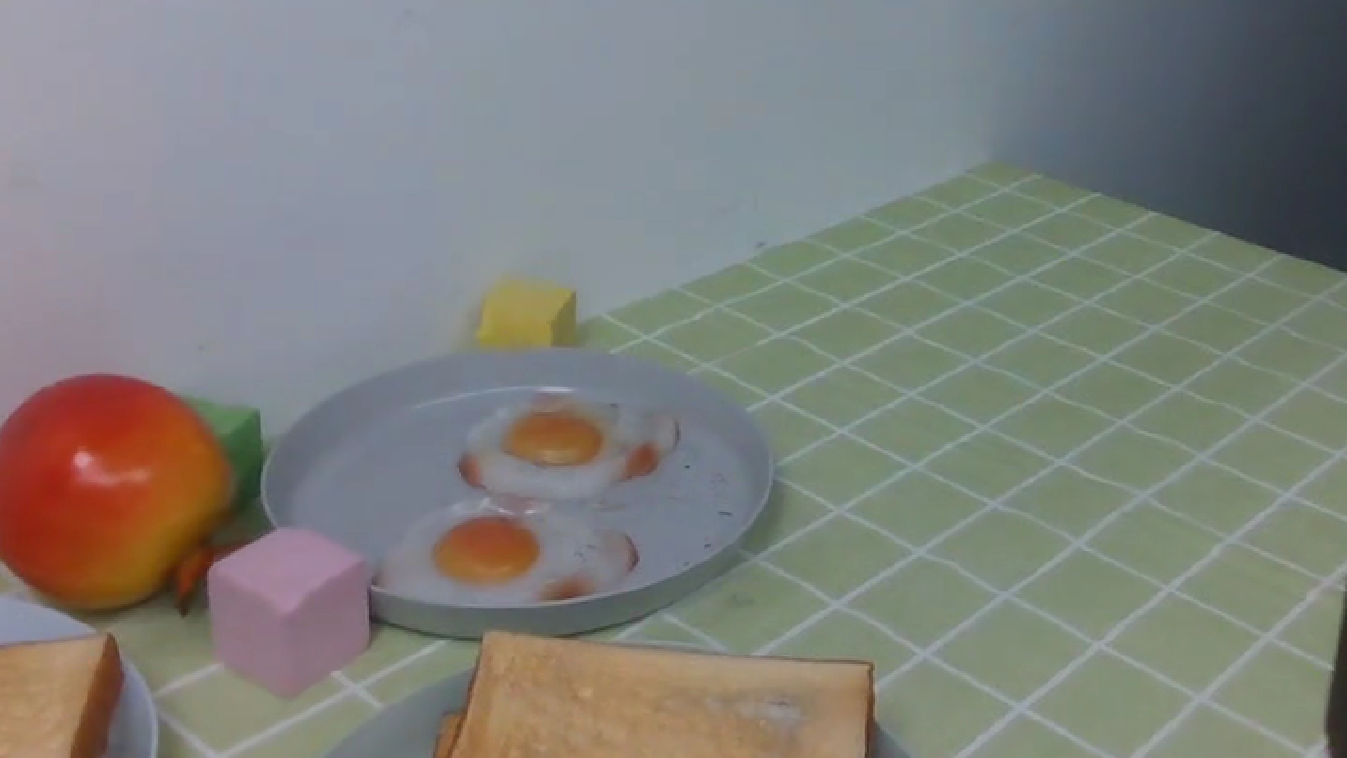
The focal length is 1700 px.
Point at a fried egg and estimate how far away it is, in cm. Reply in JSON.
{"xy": [557, 444], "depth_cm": 70.6}
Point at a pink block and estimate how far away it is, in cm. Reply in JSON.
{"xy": [290, 585], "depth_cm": 54.5}
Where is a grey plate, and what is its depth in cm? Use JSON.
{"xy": [356, 478], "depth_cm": 67.9}
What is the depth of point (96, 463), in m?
0.55
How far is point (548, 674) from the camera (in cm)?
48.8
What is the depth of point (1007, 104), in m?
1.03
